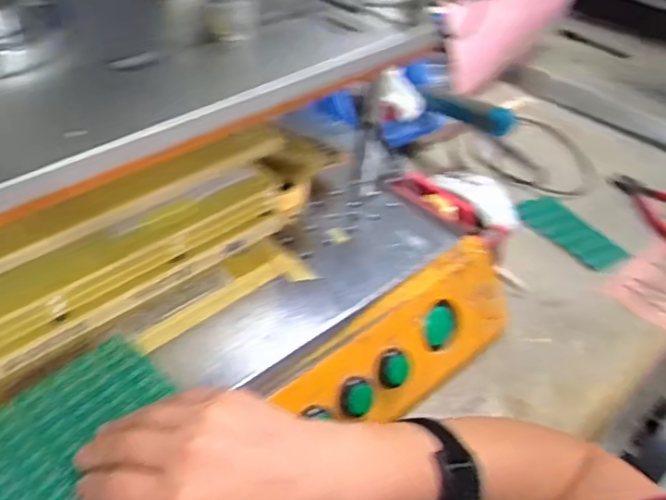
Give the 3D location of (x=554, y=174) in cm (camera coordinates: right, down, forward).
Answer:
(30.6, -10.7, 88.4)

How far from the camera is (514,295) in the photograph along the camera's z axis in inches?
26.15

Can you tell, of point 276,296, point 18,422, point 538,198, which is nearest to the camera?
point 18,422

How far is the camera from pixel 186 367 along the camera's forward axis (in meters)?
0.49

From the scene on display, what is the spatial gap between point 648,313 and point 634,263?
0.08 m

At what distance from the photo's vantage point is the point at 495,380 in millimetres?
573

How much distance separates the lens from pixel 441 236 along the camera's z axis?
593mm

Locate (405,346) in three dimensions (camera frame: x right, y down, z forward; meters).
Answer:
(0.060, 0.080, 0.530)

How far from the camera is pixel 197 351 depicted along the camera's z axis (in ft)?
1.62

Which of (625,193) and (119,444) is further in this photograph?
(625,193)

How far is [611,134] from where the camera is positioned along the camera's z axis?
94.3 cm

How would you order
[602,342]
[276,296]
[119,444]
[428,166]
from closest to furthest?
[119,444], [276,296], [602,342], [428,166]

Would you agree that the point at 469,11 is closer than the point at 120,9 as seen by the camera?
No

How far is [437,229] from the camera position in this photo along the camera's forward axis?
1.976ft

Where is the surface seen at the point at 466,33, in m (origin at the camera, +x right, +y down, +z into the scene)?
(0.219, -0.357, 1.021)

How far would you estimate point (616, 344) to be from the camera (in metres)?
0.63

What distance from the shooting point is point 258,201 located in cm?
49.2

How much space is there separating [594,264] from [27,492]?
602mm

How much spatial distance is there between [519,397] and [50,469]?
0.40 meters

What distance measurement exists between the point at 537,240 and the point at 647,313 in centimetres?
12.7

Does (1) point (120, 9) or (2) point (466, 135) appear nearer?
(1) point (120, 9)

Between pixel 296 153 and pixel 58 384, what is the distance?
29.2 cm

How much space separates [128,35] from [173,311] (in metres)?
0.28
